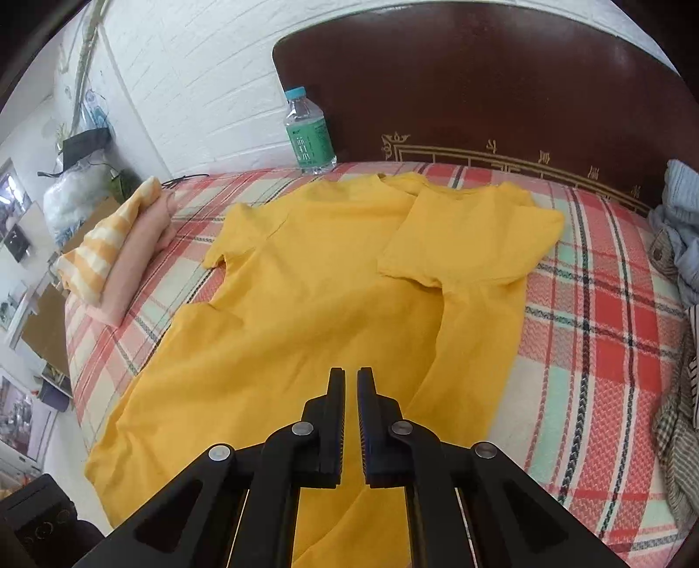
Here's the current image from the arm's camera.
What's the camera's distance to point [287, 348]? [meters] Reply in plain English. The camera is separated from point [287, 348] by 0.181 m.
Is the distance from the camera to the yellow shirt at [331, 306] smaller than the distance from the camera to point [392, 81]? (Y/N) Y
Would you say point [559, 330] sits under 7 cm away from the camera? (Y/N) N
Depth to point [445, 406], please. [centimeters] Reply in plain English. Seen from the camera, point [445, 406] lies at a depth of 13.6 cm.
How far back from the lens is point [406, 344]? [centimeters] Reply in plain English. The range from the camera to point [406, 344] is 17.4 cm.
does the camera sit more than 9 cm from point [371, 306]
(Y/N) Y
